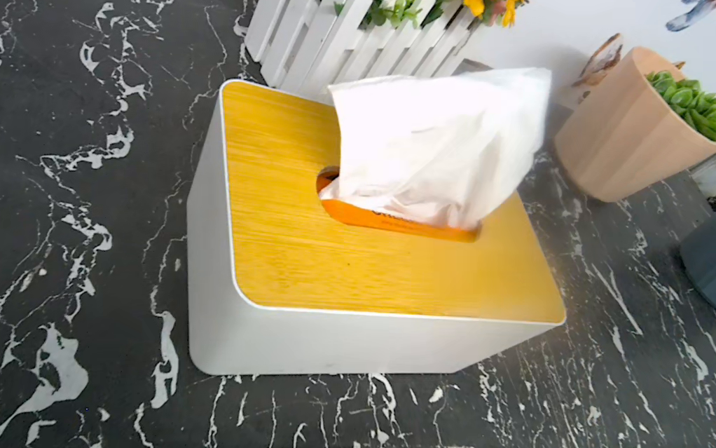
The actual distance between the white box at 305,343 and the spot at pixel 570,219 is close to 0.423 metres.
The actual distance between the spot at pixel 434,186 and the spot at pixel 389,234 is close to 0.045 metres.
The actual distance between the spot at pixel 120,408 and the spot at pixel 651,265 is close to 0.604 metres.
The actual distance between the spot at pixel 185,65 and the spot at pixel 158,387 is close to 0.248 metres.
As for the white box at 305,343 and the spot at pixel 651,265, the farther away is the spot at pixel 651,265.
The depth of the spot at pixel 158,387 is 0.238 metres.
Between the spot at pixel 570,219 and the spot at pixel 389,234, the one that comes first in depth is the spot at pixel 389,234.
